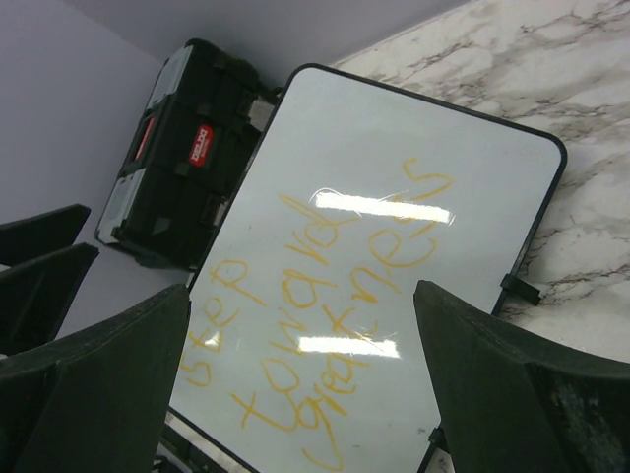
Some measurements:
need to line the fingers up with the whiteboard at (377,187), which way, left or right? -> right
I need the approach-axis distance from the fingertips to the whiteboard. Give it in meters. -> ~0.212 m
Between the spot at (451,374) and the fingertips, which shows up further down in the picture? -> the spot at (451,374)
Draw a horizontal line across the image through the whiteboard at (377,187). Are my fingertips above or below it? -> below
